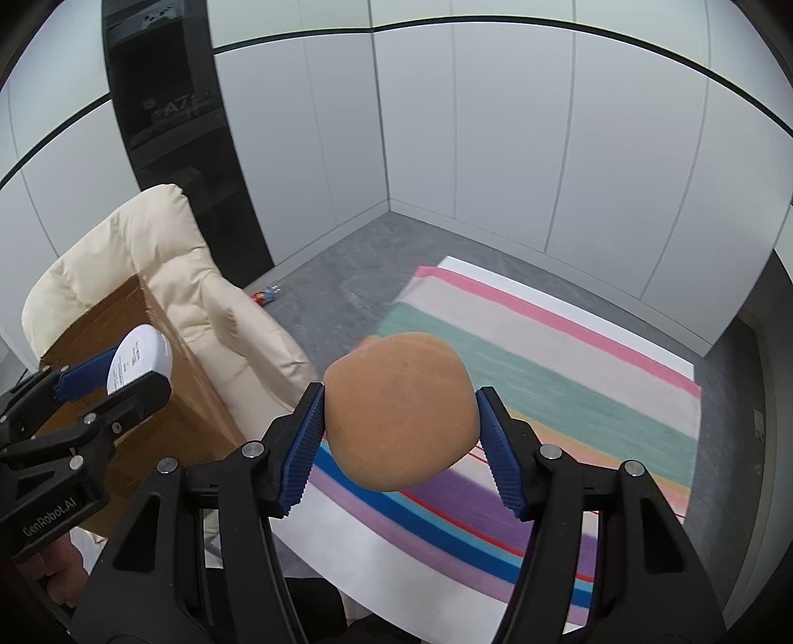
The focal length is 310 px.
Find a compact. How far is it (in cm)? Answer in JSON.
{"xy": [139, 364], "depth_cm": 11.3}
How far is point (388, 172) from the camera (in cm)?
151.6
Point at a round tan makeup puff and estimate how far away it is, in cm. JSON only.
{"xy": [400, 409], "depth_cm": 10.8}
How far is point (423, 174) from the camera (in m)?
1.38
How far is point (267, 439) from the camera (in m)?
0.08
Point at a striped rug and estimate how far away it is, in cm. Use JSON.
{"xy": [545, 377], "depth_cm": 39.0}
